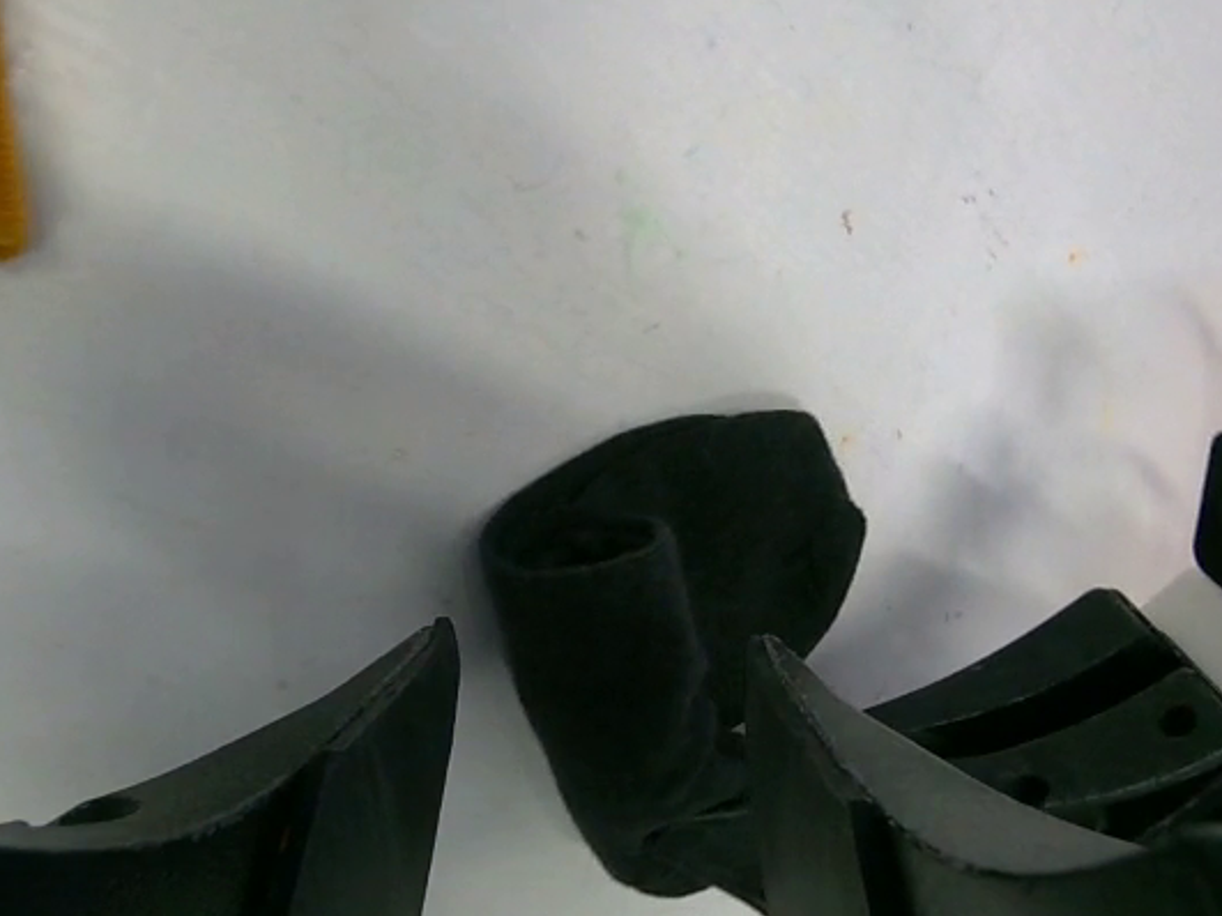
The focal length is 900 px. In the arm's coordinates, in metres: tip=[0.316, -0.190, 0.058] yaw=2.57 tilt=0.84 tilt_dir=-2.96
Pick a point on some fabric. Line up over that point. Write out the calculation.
Fabric: pixel (601, 606)
Where the gripper would land: (488, 584)
Gap right in the image ≈ 0.016 m
Gap up in the image ≈ -0.004 m
Image right, in the arm's axes = (cos(yaw), sin(yaw)) = (cos(2.57), sin(2.57)) = (-0.841, 0.541)
Image up, in the arm's axes = (-sin(yaw), cos(yaw)) = (-0.541, -0.841)
Move = gap right * image right + gap up * image up = 0.016 * (-0.841, 0.541) + (-0.004) * (-0.541, -0.841) = (-0.011, 0.012) m
New position = tip + move = (0.316, -0.190) + (-0.011, 0.012) = (0.305, -0.178) m
Distance to move = sqrt((-0.011)^2 + 0.012^2) = 0.016 m
Lined up to begin with (within 0.02 m)? 0.016 < 0.02, so yes
